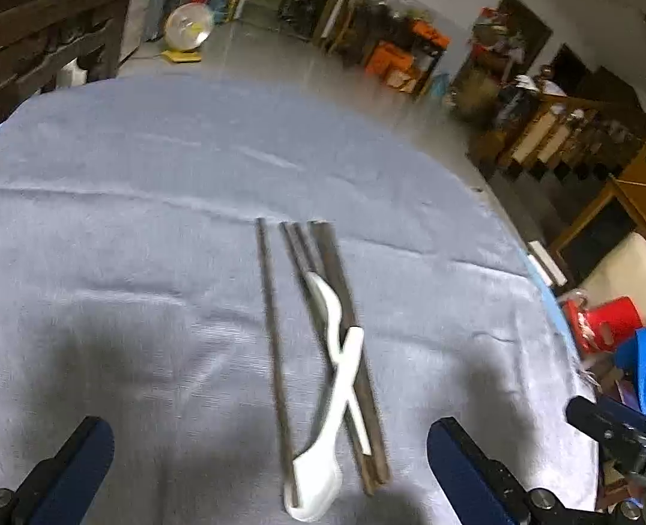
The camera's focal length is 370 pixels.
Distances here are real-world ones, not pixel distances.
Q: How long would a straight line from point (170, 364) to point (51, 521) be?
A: About 16.9 centimetres.
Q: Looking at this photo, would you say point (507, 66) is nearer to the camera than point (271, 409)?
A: no
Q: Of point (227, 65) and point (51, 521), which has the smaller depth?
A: Point (51, 521) is in front.
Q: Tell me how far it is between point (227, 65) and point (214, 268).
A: About 264.4 centimetres.
